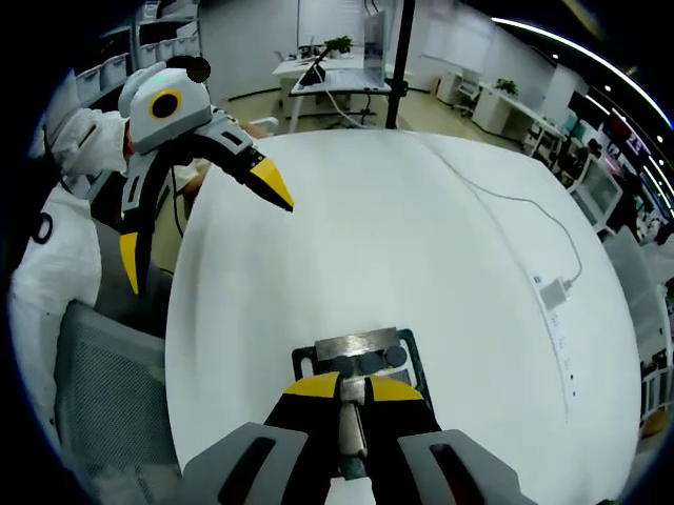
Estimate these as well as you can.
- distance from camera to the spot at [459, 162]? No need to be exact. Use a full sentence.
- Looking through the camera, the spot at [459, 162] is about 46 cm away.
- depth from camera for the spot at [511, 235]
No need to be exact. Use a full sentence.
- The camera is separated from the spot at [511, 235] by 35 cm.
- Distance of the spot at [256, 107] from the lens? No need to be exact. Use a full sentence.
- In camera coordinates, the spot at [256, 107] has a depth of 239 cm.
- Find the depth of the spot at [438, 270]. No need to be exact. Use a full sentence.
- The camera is separated from the spot at [438, 270] by 29 cm.
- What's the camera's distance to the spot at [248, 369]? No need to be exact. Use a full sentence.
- The depth of the spot at [248, 369] is 21 cm.
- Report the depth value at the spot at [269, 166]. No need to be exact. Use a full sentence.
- In this image, the depth of the spot at [269, 166] is roughly 17 cm.
